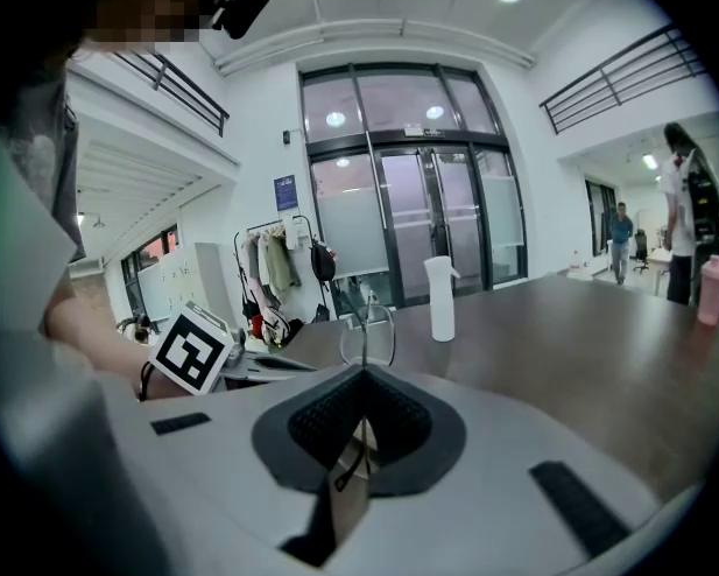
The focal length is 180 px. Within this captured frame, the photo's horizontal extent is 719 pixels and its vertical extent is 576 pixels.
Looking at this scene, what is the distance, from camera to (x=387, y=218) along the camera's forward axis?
235.1cm

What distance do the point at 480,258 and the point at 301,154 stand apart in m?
3.049

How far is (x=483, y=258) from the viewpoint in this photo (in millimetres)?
2431

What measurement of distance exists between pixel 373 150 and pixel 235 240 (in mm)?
2282

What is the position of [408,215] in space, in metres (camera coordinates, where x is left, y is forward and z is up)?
(-0.709, 2.369, 1.054)

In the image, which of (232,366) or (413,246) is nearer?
(232,366)

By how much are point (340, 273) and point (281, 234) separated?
1.043 meters

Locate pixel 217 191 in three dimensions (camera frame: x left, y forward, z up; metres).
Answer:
(2.146, 2.003, 1.416)

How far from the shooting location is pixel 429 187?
2.246 metres

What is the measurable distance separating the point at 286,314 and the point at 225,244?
1381 mm

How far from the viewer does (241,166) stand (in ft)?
6.312

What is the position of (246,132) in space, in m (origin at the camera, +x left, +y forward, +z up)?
(1.711, 1.802, 2.300)

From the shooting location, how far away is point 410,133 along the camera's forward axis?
1985mm

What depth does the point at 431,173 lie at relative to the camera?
2195 mm

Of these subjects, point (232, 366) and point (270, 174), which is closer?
point (232, 366)

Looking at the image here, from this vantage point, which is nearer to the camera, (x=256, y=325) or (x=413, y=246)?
(x=256, y=325)

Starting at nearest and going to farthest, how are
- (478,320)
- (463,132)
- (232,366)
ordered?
(232,366), (478,320), (463,132)

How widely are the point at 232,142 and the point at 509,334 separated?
3.572 m

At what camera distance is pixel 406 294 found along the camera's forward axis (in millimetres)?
2634

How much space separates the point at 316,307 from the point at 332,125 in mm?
2738

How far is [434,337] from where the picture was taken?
1.323 ft

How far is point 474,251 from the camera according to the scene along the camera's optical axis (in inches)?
95.21

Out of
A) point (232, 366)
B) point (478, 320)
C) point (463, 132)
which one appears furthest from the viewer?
point (463, 132)
